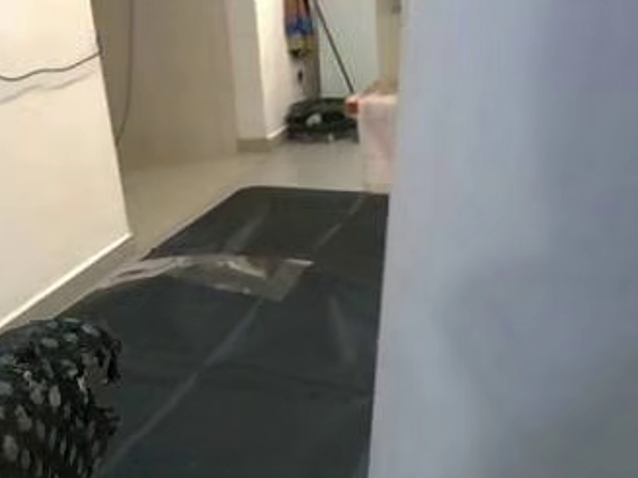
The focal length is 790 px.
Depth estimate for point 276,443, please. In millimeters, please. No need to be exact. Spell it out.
Four hundred seven millimetres.

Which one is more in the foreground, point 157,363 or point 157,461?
Point 157,461.

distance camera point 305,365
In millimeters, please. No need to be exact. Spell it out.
Four hundred eighty-two millimetres.

